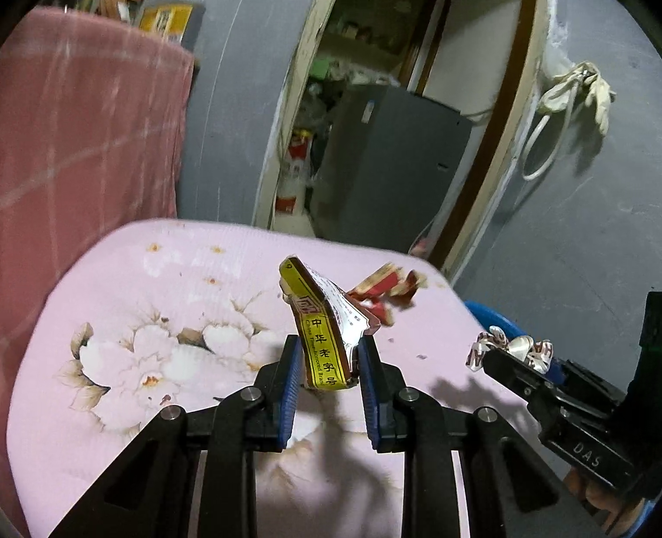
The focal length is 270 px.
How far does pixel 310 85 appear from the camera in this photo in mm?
1309

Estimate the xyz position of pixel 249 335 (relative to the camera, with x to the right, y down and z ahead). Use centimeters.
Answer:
(-6.1, 5.0, 19.1)

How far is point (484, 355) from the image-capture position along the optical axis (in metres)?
0.141

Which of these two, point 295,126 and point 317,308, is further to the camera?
point 295,126

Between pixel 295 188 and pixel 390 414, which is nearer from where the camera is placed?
pixel 390 414

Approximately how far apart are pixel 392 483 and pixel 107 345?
20.0cm

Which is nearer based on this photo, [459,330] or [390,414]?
[390,414]

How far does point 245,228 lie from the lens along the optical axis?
1.030ft

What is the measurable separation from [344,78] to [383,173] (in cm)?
95.1

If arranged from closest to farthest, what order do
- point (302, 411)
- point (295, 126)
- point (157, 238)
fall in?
1. point (302, 411)
2. point (157, 238)
3. point (295, 126)

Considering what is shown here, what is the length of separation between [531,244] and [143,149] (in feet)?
3.463

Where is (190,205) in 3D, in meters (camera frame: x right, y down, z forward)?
(-0.359, -0.166, 0.604)

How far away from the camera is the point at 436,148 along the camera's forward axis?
1.029 m

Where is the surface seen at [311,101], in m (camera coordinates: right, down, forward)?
(-0.114, -0.987, 1.351)

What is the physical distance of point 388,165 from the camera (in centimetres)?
102.9

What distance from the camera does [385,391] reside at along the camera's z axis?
78 mm

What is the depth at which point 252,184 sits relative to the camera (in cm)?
62.4

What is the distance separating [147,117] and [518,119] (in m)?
0.995

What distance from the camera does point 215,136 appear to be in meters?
0.523

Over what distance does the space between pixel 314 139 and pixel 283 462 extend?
1.652m

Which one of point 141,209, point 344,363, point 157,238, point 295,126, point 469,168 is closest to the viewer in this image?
point 344,363

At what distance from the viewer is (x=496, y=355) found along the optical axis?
0.135m

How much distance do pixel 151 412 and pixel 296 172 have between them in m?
1.526
